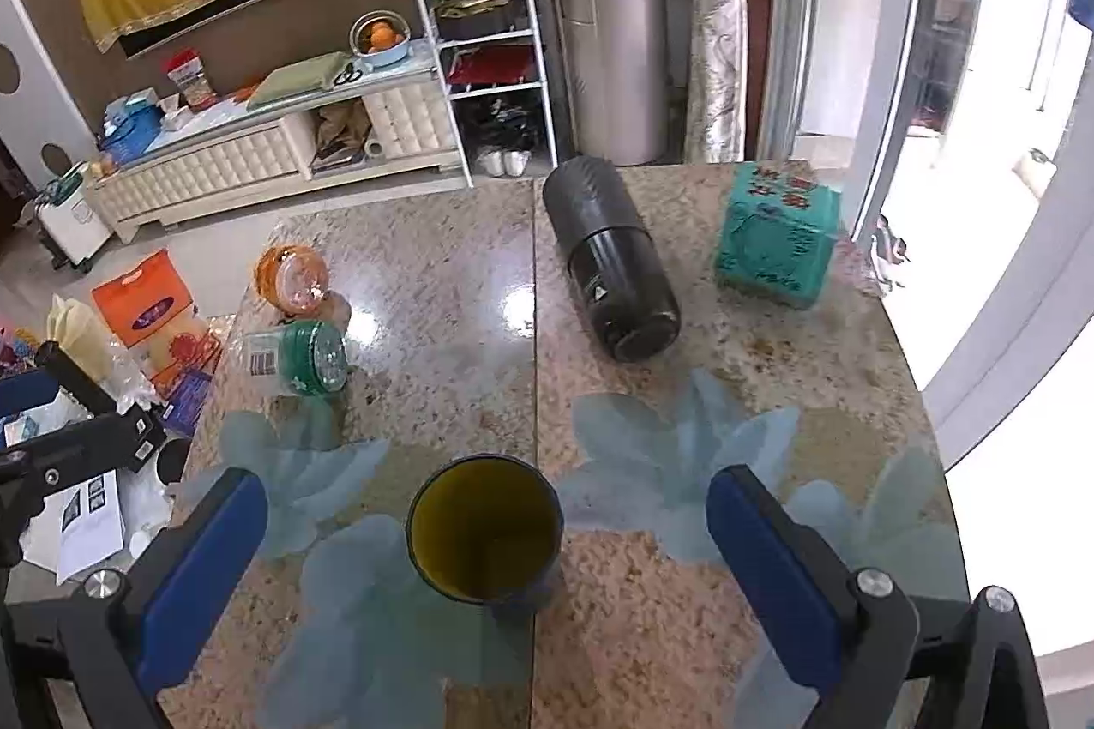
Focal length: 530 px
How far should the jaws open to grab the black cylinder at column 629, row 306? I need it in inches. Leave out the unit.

2.4

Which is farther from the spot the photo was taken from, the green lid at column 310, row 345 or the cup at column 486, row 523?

green lid

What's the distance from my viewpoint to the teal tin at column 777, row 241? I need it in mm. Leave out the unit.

313

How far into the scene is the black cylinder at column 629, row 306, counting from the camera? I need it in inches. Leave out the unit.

12.8

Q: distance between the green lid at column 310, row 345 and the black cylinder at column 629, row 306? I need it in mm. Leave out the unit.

221

